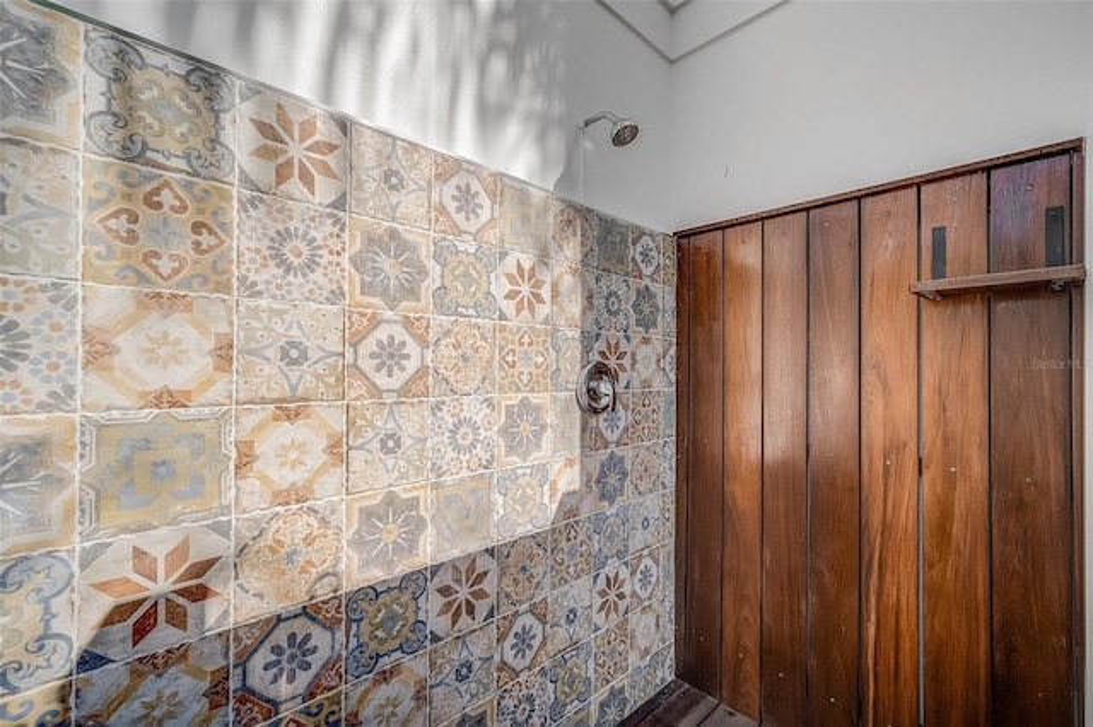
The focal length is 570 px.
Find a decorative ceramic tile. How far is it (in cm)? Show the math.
Position in the image: (152, 591)
Opposite edges: (79, 633), (229, 546)
Size in the image = √((229 − 79)² + (633 − 546)²) = 173 px
Real size ≈ 21.4 cm
Depth = focal length × real size / size in the image = 570 × 21.4 / 173 = 70.5 cm
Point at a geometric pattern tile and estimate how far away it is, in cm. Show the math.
Position in the image: (152, 470)
Opposite edges: (81, 488), (231, 449)
Size in the image = √((231 − 81)² + (488 − 449)²) = 155 px
Real size ≈ 19.1 cm
Depth = focal length × real size / size in the image = 570 × 19.1 / 155 = 70.2 cm
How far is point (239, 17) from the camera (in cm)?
77.4
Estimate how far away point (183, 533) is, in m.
0.720
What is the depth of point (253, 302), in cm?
77.1
